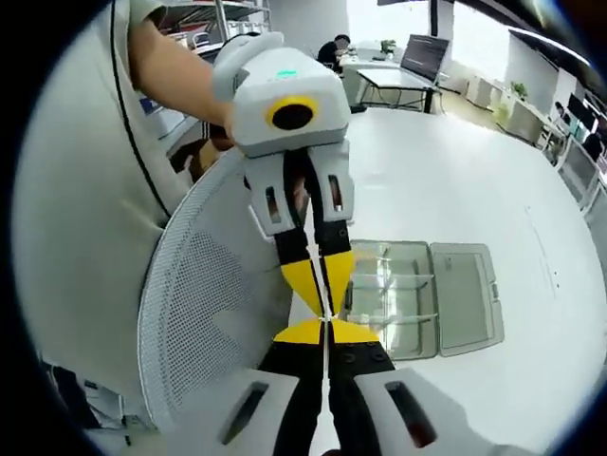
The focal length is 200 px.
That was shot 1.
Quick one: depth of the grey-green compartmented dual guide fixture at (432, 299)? roughly 224 millimetres
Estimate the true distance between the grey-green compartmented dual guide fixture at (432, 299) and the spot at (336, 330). roughly 195 millimetres
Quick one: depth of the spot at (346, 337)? roughly 86 millimetres
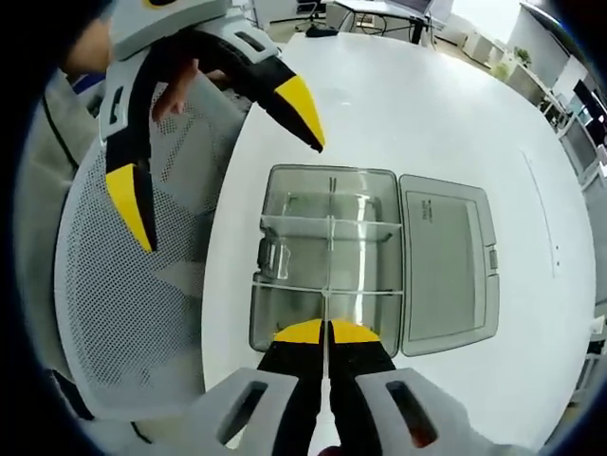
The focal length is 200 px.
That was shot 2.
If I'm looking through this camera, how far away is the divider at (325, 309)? roughly 179 millimetres
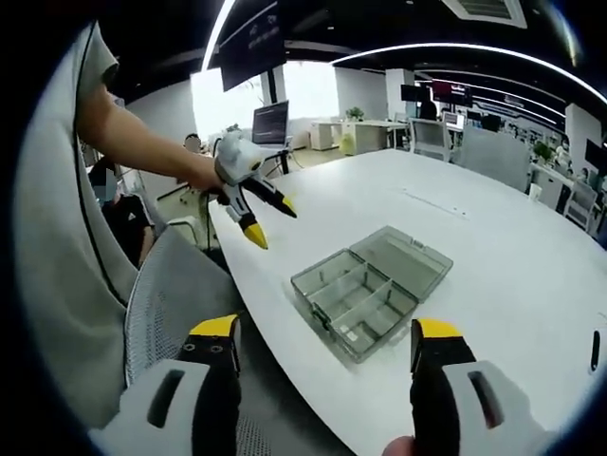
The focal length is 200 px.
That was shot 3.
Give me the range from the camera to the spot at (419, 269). roughly 310 millimetres
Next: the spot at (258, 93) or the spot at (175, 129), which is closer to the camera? the spot at (175, 129)
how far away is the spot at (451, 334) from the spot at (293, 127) roughly 5292 millimetres
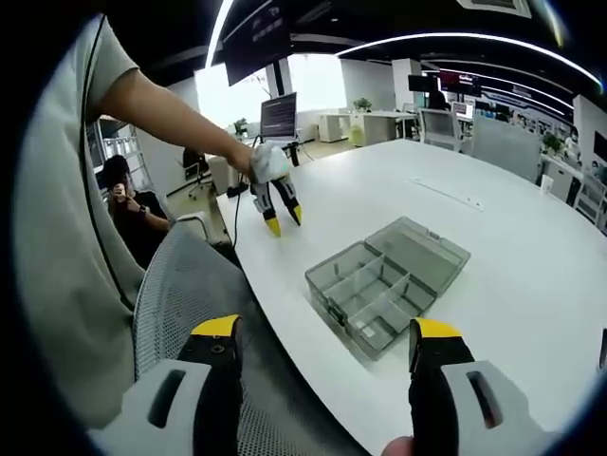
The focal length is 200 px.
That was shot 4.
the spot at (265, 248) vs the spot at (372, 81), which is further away the spot at (372, 81)
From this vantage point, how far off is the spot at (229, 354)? roughly 68 millimetres
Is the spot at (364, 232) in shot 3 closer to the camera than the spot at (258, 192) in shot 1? no
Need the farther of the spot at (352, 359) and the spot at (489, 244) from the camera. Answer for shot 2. the spot at (489, 244)
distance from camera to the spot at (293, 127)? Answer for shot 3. roughly 4584 millimetres
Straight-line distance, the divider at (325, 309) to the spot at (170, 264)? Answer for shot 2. roughly 190 millimetres
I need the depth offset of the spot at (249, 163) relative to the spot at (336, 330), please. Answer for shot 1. roughly 40 millimetres
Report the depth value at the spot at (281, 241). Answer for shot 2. roughly 200 millimetres
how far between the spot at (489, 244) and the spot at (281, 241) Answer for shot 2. roughly 225 millimetres
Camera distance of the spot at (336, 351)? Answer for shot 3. roughly 239 millimetres
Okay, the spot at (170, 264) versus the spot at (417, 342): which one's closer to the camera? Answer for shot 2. the spot at (417, 342)
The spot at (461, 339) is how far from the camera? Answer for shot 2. roughly 130 millimetres
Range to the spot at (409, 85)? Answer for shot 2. roughly 287 millimetres
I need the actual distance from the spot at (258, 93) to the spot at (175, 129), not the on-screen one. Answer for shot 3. roughly 2038 millimetres
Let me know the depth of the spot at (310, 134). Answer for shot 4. roughly 4787 millimetres
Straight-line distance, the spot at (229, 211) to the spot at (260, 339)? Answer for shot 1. roughly 192 millimetres
